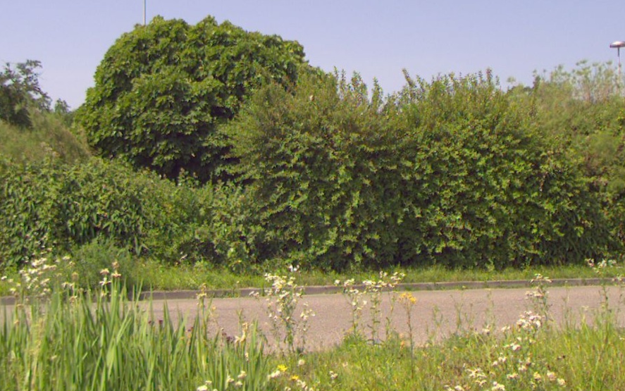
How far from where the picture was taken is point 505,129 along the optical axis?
13157mm

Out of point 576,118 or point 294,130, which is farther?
point 576,118

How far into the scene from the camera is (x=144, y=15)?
1502cm

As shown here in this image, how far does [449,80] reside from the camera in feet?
45.4

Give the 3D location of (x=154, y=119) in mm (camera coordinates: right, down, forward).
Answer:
(-3146, -1446, 13578)

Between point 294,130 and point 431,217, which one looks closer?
point 294,130

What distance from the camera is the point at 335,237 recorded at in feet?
39.4

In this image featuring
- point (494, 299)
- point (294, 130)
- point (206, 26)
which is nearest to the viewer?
point (494, 299)

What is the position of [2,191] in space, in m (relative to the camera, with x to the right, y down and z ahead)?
(-5.26, -0.06, 11.49)

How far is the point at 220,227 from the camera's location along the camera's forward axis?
11.5 meters

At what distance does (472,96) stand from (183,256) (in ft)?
20.0

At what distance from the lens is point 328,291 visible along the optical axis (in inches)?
411

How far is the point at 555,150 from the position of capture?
45.1 feet

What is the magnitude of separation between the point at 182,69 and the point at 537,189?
7457mm

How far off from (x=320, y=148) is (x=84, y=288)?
448 centimetres

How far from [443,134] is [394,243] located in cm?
213

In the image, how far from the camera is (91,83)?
1476cm

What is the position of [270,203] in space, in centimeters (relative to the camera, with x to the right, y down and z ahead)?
(-74, 12, 1196)

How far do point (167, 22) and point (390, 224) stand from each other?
6539 millimetres

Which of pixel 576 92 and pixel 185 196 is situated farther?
pixel 576 92

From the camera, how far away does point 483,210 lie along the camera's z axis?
12.8m

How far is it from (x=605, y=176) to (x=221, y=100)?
25.6 feet

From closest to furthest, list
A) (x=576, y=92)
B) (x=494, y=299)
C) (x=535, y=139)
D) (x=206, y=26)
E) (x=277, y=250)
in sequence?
(x=494, y=299), (x=277, y=250), (x=535, y=139), (x=206, y=26), (x=576, y=92)
